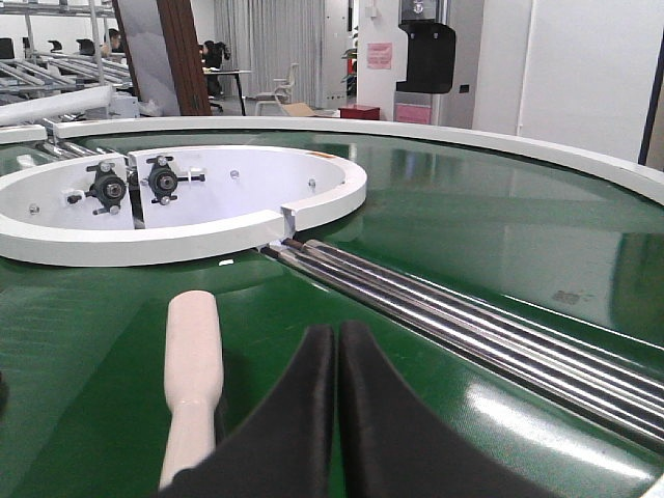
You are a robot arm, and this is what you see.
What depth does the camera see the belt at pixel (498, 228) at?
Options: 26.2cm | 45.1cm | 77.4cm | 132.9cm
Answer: 77.4cm
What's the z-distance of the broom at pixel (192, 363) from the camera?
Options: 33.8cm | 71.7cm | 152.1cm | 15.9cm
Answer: 33.8cm
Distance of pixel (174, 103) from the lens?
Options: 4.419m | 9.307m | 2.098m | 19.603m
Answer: 2.098m
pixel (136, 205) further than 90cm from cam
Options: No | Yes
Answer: Yes
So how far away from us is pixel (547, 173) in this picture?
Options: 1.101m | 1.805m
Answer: 1.101m
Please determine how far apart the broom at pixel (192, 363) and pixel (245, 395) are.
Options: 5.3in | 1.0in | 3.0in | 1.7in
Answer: 3.0in
